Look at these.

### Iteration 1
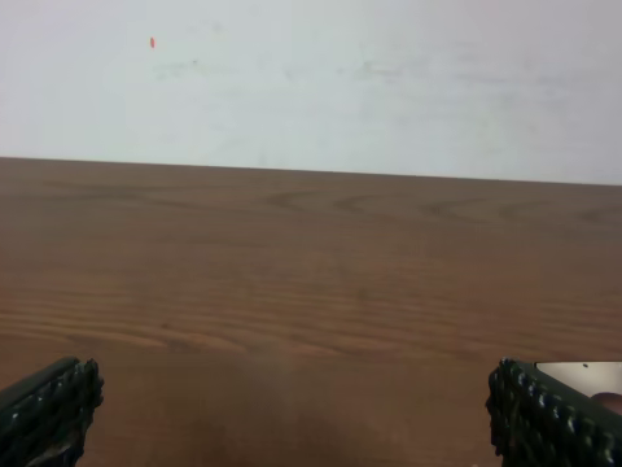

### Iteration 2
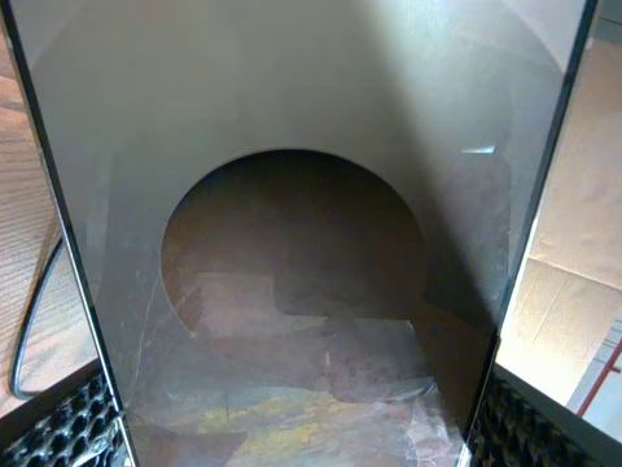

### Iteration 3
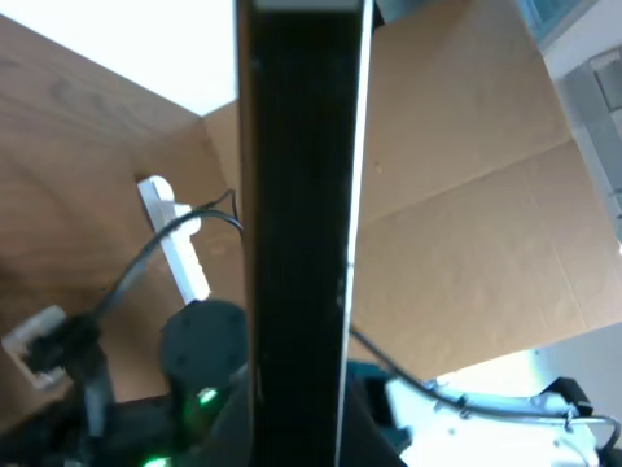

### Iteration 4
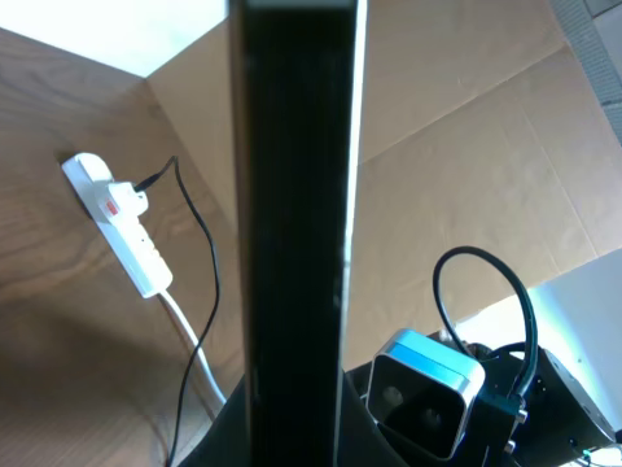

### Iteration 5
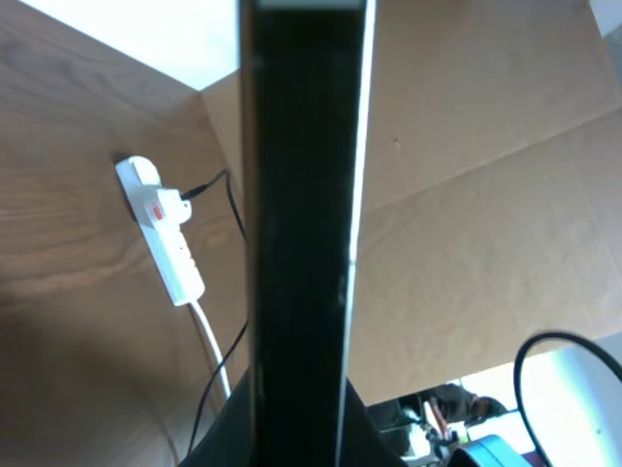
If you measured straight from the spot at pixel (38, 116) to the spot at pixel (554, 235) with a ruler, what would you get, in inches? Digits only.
34.6
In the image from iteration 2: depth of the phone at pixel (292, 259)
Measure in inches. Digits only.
3.2
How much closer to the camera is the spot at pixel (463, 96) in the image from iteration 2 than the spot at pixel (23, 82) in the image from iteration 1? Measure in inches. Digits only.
19.0
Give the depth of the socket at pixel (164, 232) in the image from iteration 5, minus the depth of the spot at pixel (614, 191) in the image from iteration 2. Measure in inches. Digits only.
-10.5
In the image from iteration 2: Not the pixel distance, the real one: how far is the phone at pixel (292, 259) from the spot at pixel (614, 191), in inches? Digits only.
36.8
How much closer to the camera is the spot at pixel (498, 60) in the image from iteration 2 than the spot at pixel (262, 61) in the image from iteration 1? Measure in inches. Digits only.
18.7
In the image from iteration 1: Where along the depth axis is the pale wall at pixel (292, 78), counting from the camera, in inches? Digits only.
21.7
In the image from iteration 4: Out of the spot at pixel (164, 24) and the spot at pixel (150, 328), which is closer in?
spot at pixel (150, 328)
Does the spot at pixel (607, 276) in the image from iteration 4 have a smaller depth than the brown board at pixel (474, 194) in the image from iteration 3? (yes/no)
No.
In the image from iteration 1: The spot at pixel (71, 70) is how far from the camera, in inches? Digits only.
21.4
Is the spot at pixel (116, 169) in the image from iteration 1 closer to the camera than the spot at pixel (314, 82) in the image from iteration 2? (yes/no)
No.
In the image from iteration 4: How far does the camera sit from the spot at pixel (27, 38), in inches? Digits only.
23.3
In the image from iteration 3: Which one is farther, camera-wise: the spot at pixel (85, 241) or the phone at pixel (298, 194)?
spot at pixel (85, 241)
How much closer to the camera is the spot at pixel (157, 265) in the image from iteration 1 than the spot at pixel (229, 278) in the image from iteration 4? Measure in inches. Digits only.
16.9
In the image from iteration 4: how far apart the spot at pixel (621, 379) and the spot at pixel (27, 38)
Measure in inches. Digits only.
169.8
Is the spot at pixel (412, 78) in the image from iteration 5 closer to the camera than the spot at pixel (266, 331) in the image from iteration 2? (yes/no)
No.
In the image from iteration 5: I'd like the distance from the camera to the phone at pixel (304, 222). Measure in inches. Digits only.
1.9
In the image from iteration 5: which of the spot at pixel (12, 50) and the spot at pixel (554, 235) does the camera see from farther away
spot at pixel (554, 235)
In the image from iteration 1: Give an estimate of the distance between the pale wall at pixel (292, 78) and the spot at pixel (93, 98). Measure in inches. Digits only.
10.7
